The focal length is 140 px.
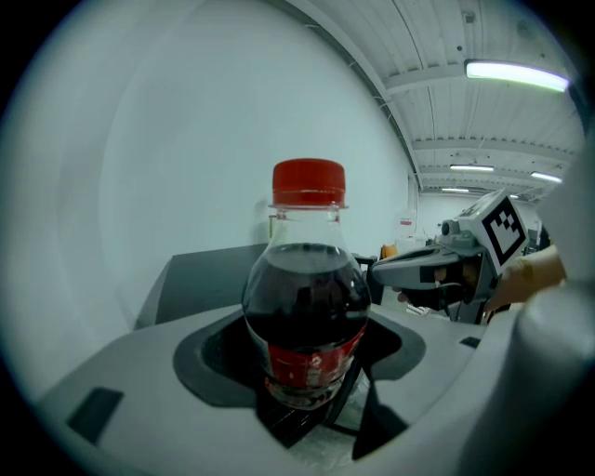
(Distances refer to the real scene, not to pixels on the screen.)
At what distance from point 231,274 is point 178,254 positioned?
0.800 ft

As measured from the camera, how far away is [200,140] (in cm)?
31.7

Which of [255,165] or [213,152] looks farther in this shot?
[255,165]

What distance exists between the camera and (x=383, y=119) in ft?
4.59

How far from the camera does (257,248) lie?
438 mm

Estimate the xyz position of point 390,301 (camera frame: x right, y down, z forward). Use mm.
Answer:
(222, 158, 289)

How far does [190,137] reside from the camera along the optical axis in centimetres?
29.4

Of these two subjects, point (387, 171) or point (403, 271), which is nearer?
point (403, 271)

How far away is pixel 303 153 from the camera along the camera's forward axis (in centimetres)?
59.4

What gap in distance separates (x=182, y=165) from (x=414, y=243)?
2.69 meters

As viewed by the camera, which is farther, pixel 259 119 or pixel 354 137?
pixel 354 137

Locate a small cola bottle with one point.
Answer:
(306, 316)

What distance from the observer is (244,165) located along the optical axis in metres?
0.43

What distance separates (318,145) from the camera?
2.130ft

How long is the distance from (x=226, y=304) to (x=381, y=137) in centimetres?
203.0

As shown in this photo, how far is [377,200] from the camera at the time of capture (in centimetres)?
128.4

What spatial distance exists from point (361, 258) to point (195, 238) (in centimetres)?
44.9

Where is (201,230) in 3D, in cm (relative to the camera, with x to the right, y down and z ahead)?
(-29.2, -2.0, 36.7)
